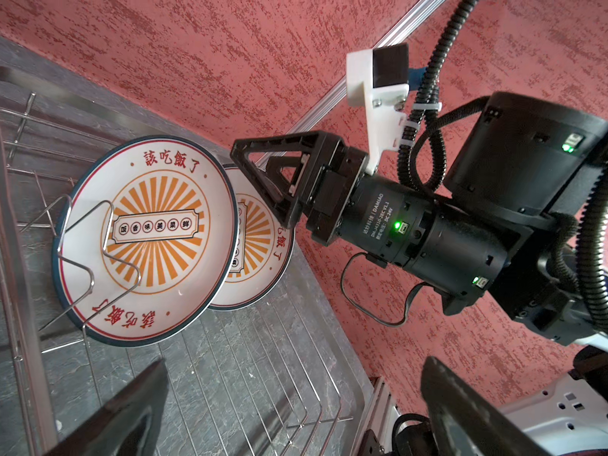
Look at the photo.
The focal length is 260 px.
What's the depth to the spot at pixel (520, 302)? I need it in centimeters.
17.4
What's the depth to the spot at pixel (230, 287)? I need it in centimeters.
31.8
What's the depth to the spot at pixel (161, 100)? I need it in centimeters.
55.2
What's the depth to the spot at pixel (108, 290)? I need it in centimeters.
22.4
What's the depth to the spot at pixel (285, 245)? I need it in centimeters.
31.9
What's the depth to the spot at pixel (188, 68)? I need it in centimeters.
52.6
